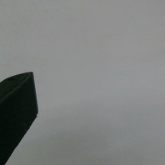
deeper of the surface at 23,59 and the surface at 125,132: the surface at 23,59
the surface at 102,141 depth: 0.183 m
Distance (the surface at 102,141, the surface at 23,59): 0.145 m
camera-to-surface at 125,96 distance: 0.216 m
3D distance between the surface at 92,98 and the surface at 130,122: 0.051 m
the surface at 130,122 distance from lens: 0.195 m
